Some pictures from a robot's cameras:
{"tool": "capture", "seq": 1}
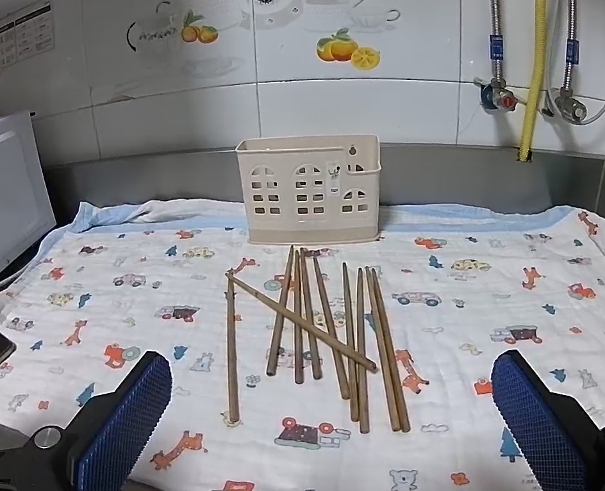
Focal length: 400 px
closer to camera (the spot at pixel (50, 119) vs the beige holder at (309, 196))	The beige holder at (309, 196)
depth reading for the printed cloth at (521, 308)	39.6 centimeters
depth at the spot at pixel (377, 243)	55.4 centimeters
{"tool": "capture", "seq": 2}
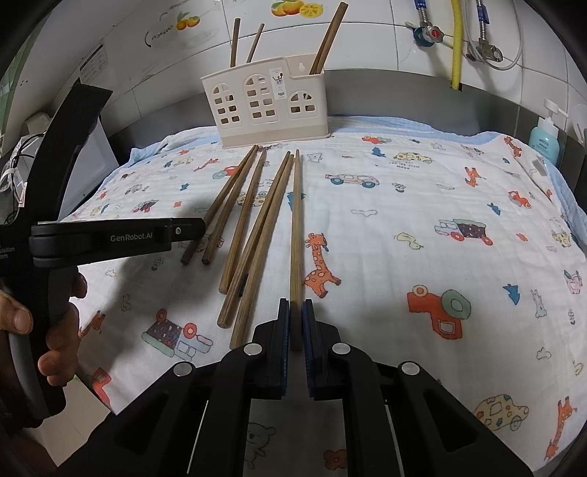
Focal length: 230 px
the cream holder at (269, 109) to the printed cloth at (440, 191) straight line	26.4 centimeters
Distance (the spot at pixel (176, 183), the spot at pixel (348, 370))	32.8 centimeters
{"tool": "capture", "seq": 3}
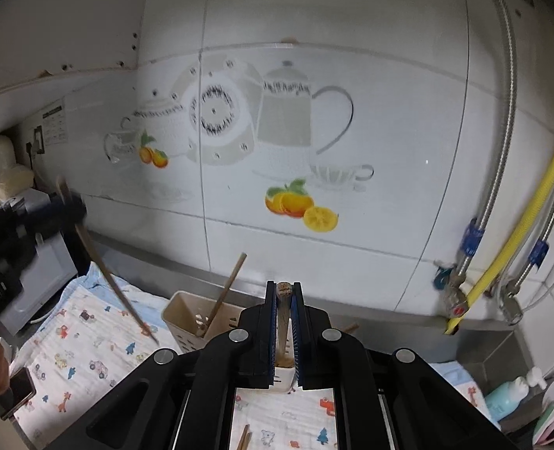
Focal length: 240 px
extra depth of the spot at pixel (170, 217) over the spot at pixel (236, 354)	31.4 centimeters
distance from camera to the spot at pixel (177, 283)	41.9 centimeters
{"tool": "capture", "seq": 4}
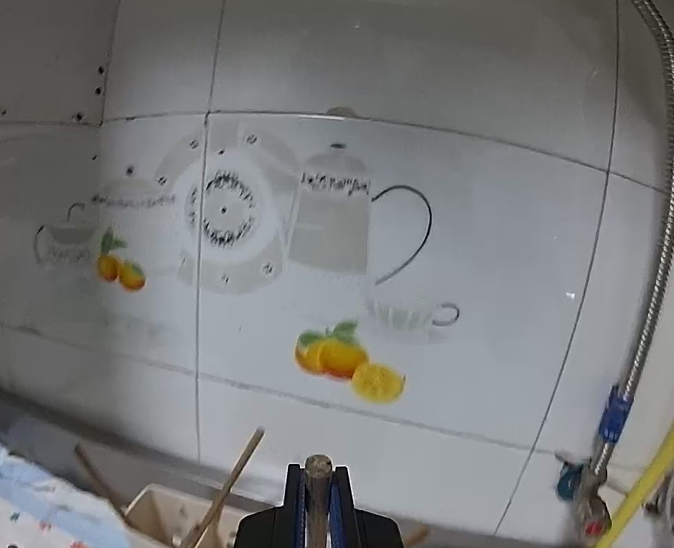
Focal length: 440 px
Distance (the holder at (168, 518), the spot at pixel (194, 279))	22.8 centimeters
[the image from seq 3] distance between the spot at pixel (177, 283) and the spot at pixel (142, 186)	18.9 centimeters
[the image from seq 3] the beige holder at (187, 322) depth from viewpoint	33.9 centimeters
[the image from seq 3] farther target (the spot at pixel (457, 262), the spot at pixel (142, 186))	The spot at pixel (142, 186)
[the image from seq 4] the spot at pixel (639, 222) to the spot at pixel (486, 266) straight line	13.9 centimeters
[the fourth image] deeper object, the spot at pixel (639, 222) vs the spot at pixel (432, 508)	The spot at pixel (432, 508)
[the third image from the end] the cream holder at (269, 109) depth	29.6 centimeters
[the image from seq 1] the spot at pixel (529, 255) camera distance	49.0 centimeters
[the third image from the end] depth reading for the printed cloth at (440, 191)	18.9 centimeters
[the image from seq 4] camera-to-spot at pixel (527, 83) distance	29.8 centimeters
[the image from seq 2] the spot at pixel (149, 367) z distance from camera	10.9 centimeters
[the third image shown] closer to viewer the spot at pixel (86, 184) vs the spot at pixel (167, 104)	The spot at pixel (167, 104)
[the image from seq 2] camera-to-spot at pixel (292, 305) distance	12.9 centimeters
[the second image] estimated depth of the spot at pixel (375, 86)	32.2 centimeters
